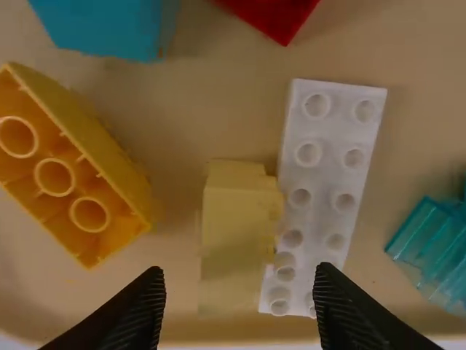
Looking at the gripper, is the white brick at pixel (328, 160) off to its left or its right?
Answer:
right
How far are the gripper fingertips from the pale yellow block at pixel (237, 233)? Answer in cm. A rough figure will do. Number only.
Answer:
2
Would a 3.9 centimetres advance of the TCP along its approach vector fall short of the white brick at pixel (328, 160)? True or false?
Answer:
false
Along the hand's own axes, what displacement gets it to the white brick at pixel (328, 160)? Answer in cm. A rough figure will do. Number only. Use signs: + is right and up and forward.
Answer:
(3, 3, 3)
